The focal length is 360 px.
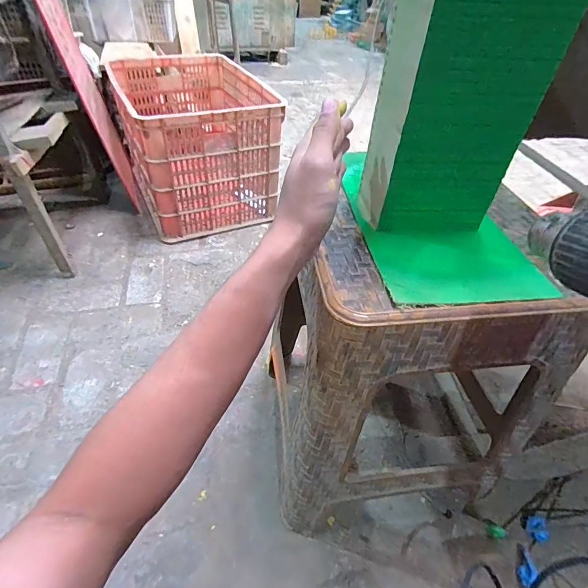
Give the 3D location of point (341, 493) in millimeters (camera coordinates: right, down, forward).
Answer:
(66, 275, 497)

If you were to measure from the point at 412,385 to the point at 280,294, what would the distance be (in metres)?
0.608

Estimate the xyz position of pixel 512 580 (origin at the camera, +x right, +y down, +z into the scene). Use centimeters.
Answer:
(32.6, 42.6, 53.6)

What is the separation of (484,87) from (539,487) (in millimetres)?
681

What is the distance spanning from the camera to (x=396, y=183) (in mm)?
346

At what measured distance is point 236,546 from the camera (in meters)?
0.565

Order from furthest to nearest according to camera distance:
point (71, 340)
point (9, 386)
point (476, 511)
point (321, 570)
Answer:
1. point (71, 340)
2. point (9, 386)
3. point (476, 511)
4. point (321, 570)

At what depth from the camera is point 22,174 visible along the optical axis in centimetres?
77.9

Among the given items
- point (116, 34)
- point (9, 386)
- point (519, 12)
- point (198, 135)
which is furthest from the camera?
point (116, 34)

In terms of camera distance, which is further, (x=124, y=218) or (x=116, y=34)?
(x=116, y=34)

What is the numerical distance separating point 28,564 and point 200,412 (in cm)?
11.8

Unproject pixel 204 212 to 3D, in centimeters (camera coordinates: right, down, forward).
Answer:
(-28.4, -25.9, 113.5)

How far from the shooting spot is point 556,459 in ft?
1.976

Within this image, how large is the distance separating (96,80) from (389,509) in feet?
5.344

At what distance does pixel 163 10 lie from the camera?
1590 millimetres

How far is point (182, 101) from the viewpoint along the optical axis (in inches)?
58.12

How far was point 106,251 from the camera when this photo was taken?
3.606 feet

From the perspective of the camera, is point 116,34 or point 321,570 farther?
point 116,34

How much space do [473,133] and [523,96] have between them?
44mm

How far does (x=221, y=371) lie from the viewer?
0.876 feet

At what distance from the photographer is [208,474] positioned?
64.3cm

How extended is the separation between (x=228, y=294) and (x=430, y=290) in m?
0.176

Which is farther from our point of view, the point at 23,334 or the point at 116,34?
the point at 116,34
